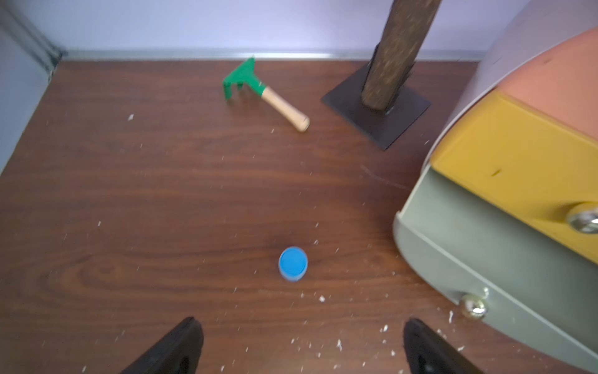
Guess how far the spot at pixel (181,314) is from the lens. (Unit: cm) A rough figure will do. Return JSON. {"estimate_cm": 25}
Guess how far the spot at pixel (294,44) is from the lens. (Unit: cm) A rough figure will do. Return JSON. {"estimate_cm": 44}
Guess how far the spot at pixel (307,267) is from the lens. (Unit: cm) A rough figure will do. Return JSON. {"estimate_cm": 27}
